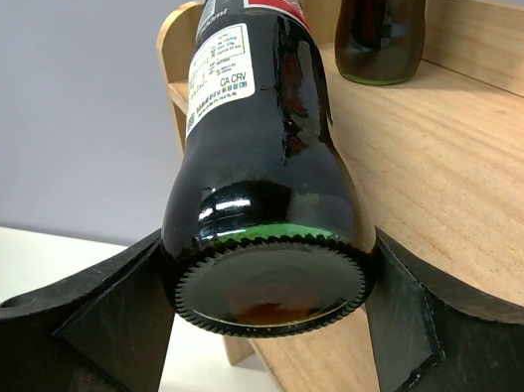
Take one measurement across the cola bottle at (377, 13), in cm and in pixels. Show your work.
Physical span ≈ 5.6 cm
Edges: (340, 10), (424, 18)
Apparent span = √((424 − 340)² + (18 − 10)²) = 84 px
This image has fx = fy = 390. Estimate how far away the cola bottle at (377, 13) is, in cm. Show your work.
Depth = focal length × physical span ÷ apparent span = 390 × 5.6 ÷ 84 = 26.0 cm
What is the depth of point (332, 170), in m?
0.11
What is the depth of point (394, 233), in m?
0.16
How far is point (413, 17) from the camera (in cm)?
25.3
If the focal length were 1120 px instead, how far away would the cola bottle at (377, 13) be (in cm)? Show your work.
Depth = focal length × physical span ÷ apparent span = 1120 × 5.6 ÷ 84 = 74.7 cm
